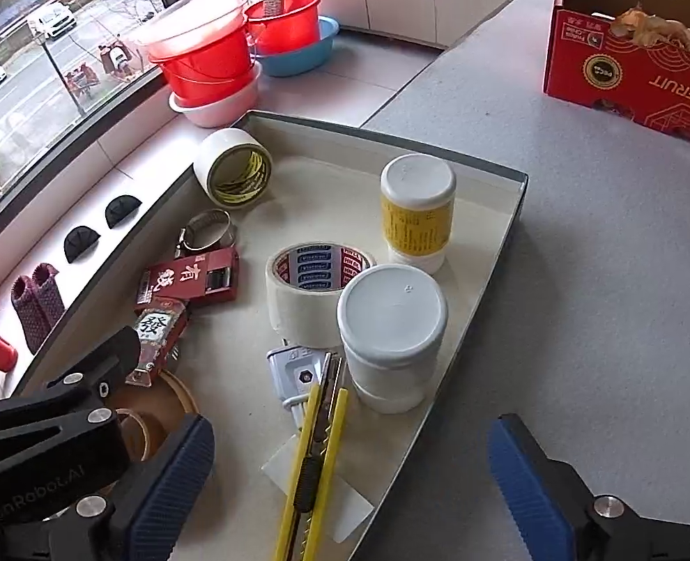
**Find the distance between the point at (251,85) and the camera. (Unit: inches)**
Around 50 in.

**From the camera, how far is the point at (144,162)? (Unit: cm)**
Around 129 cm.

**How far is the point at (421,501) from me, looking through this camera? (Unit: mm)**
Around 174 mm.

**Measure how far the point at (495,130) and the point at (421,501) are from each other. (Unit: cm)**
Around 27 cm.

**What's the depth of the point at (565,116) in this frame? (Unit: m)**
Around 0.31 m.

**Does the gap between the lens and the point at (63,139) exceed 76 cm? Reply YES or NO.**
YES.

